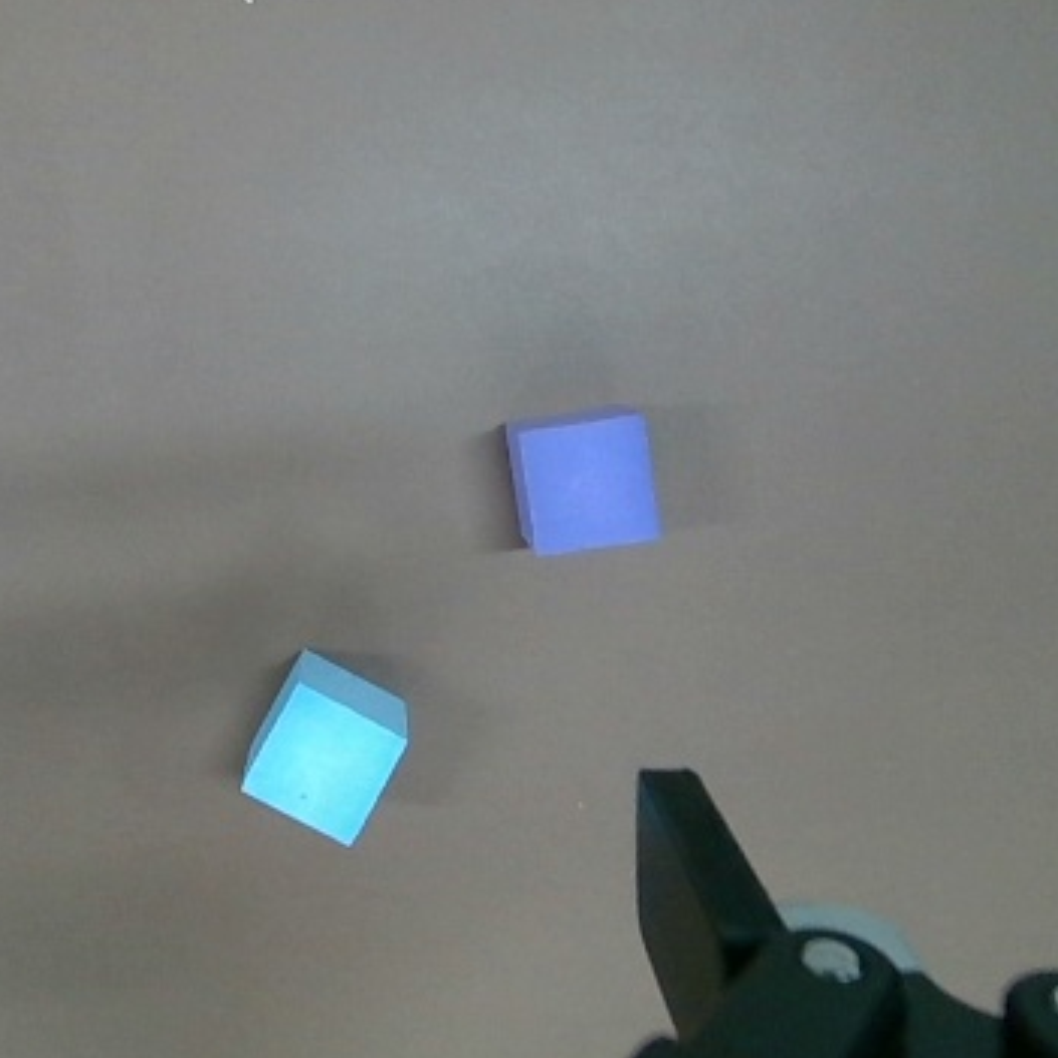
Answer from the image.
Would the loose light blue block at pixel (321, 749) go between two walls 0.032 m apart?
No.
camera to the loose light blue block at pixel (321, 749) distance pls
The loose light blue block at pixel (321, 749) sits about 55.2 cm away.
